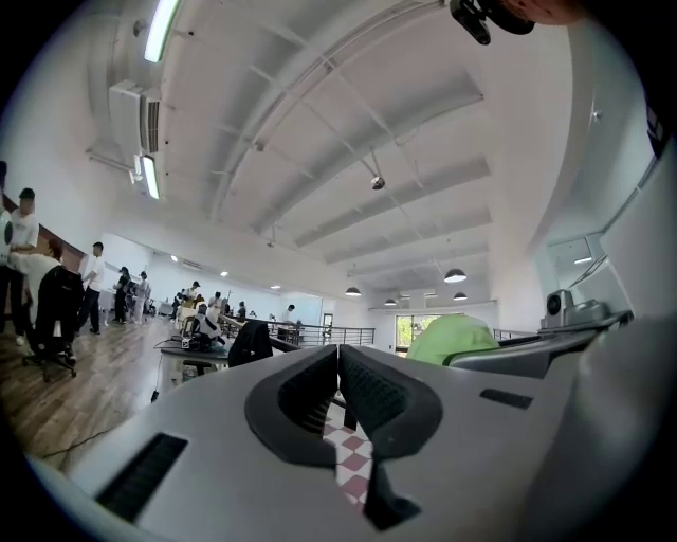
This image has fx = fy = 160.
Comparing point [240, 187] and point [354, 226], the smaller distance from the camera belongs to point [240, 187].
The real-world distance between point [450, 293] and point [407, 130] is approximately eighteen feet.
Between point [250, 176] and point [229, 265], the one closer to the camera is point [250, 176].
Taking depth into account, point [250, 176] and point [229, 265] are eight feet apart.
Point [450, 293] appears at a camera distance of seventeen feet.
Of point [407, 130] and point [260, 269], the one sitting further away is point [260, 269].
